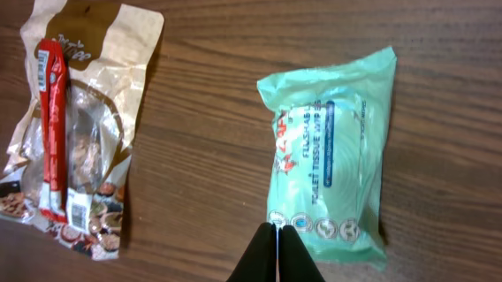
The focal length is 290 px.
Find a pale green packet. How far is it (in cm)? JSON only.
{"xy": [329, 102], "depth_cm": 16.2}
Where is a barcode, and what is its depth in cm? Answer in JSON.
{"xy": [79, 209], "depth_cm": 24.3}
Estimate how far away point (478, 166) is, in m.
0.159
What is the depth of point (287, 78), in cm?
18.3
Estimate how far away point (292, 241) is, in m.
0.077
